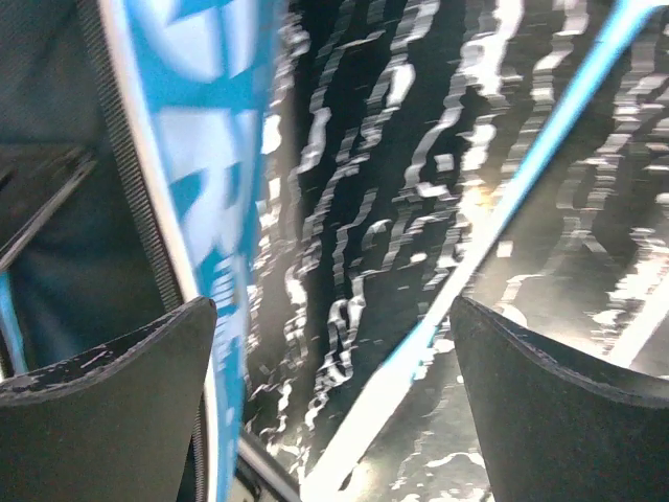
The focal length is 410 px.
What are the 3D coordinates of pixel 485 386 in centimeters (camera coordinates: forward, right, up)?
(11.6, 4.2, -3.7)

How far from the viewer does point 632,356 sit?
226 millimetres

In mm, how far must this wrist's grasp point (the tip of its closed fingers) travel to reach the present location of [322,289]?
198

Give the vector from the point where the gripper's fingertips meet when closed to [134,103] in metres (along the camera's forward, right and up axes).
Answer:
(0.015, -0.081, 0.081)

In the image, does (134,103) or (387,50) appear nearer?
(134,103)

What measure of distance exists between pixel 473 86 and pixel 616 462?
24.2 centimetres

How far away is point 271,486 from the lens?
423 mm

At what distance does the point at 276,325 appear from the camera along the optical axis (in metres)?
0.383

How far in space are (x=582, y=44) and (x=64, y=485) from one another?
282mm

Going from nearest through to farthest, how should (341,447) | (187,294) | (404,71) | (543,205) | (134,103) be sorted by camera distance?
(134,103) < (187,294) < (543,205) < (404,71) < (341,447)

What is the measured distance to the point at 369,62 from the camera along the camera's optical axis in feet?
0.967

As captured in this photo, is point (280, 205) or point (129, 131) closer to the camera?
point (129, 131)

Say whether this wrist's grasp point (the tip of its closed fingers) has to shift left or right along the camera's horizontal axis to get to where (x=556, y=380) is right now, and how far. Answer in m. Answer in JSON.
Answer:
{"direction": "right", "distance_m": 0.044}

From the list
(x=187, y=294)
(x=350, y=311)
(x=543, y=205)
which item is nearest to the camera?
(x=187, y=294)

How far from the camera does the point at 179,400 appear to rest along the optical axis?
0.115 m

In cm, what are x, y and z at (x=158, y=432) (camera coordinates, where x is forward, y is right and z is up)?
(10.2, -4.5, -4.5)

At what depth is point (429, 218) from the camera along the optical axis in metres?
0.285

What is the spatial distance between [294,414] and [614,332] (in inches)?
10.78

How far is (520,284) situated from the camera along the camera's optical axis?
25.6 centimetres

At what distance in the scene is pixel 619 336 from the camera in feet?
0.749

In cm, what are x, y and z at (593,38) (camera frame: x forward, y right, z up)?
(21.8, 13.7, 11.7)

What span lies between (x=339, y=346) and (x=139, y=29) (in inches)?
10.20

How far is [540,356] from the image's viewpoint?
0.297 ft

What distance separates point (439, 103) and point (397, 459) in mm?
270

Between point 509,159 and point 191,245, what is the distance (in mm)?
192

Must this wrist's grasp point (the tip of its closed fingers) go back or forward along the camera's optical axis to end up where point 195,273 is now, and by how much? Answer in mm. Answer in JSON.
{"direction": "forward", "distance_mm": 58}

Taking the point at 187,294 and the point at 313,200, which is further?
the point at 313,200
